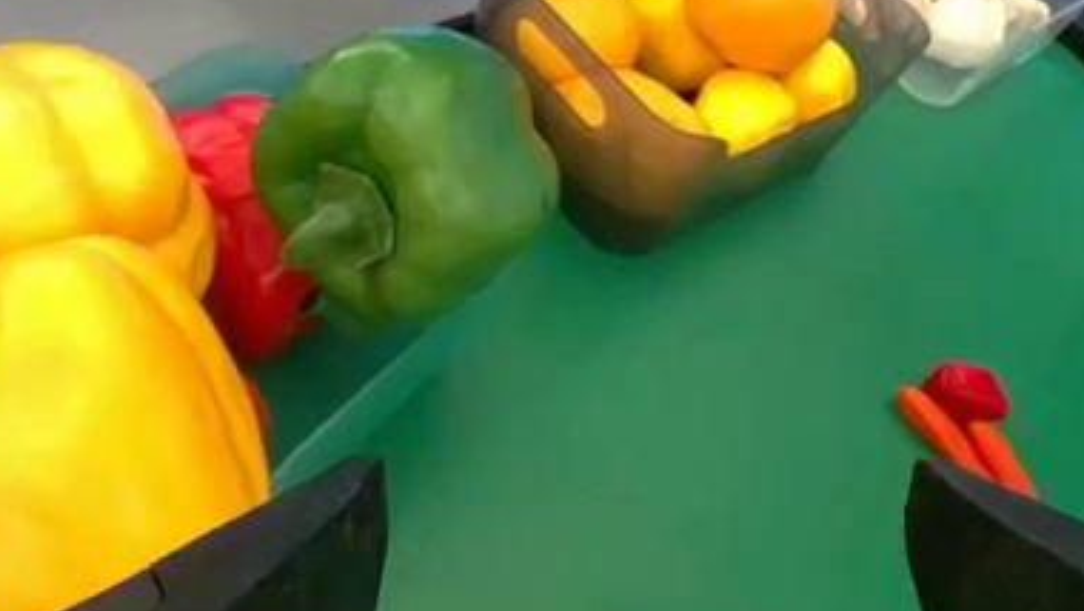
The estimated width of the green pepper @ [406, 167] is 7.4 cm.
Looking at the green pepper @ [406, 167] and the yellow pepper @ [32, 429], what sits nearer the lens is the yellow pepper.
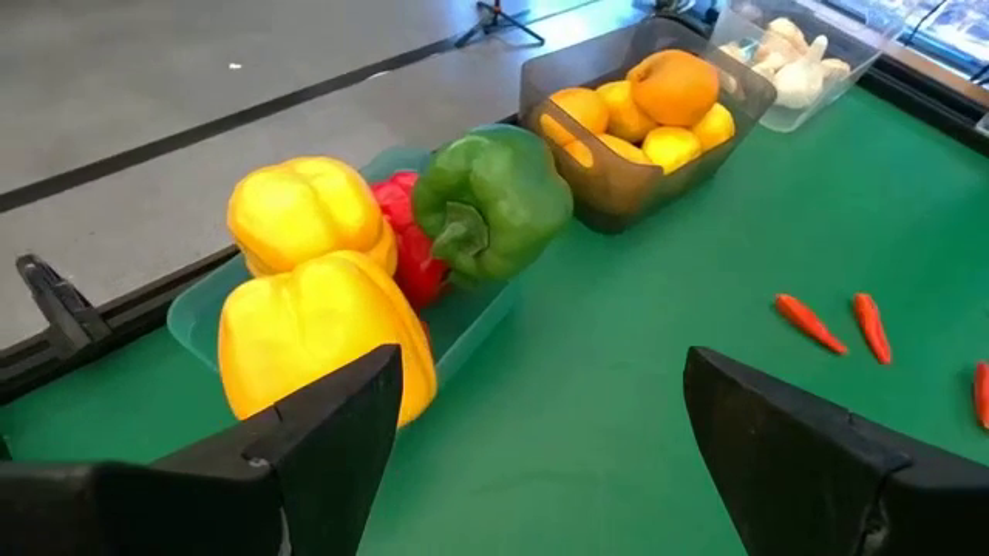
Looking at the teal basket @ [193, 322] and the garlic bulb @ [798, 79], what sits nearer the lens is the teal basket.
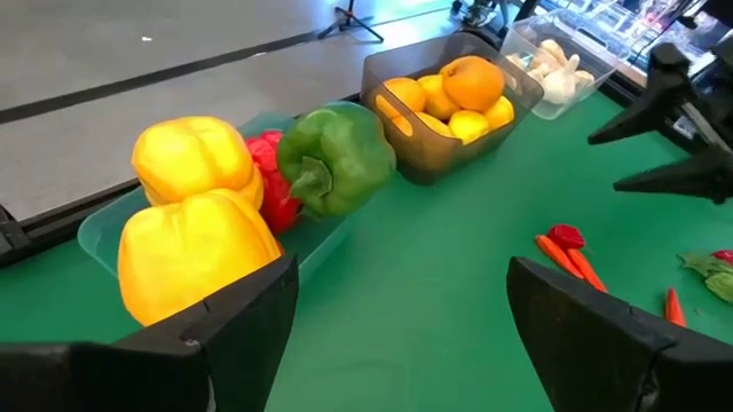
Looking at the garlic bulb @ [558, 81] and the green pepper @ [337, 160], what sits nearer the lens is the green pepper.
